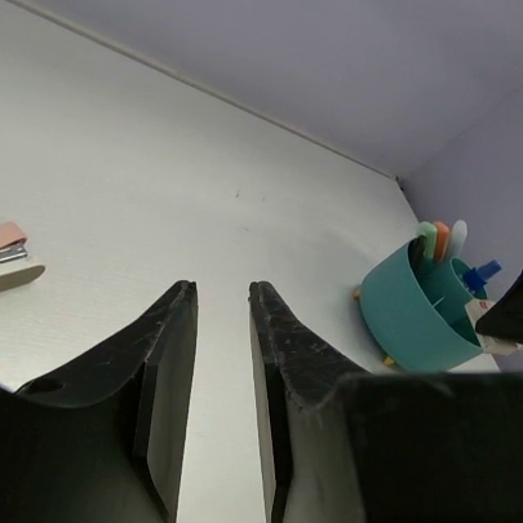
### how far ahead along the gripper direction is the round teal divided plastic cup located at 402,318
18.9 cm

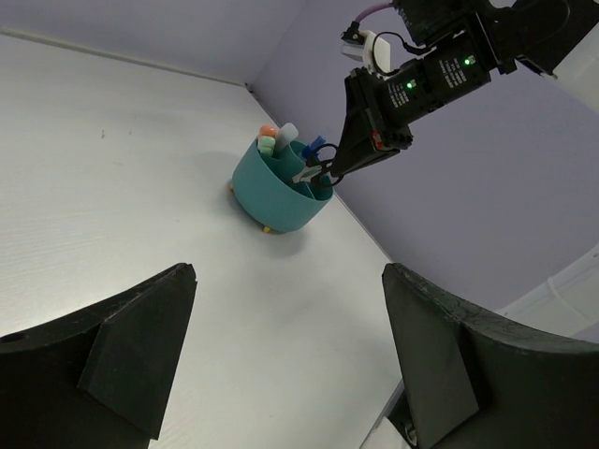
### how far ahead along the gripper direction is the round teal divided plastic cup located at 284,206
27.5 cm

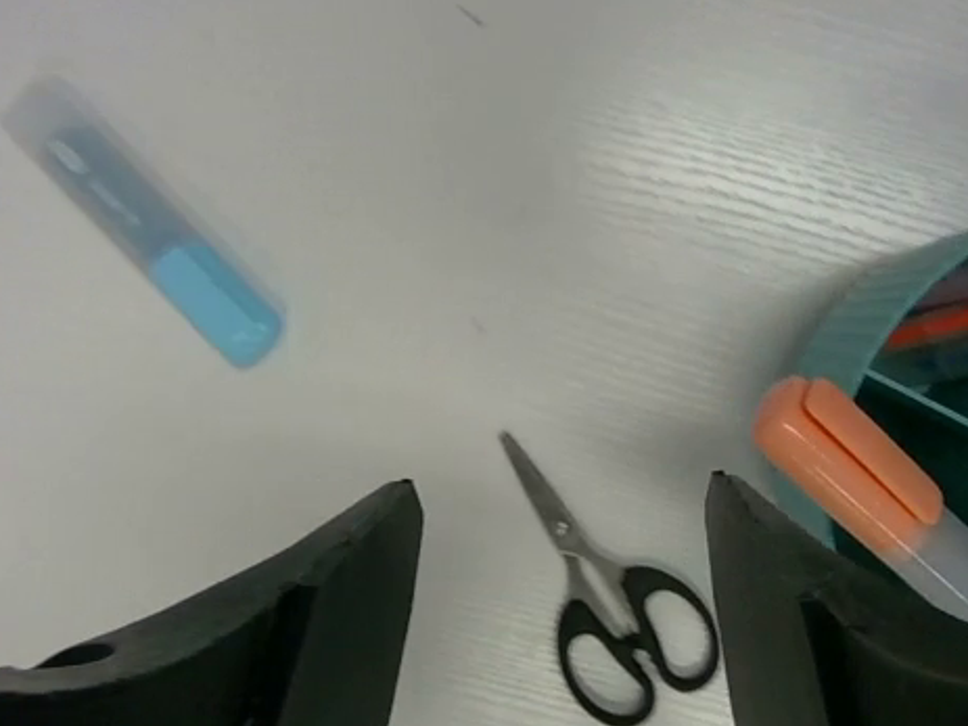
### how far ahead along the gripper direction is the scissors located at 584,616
4.9 cm

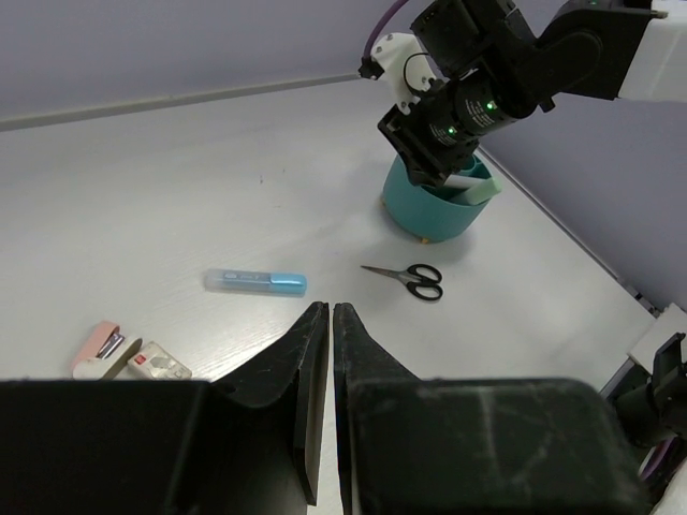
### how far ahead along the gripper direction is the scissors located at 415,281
26.1 cm

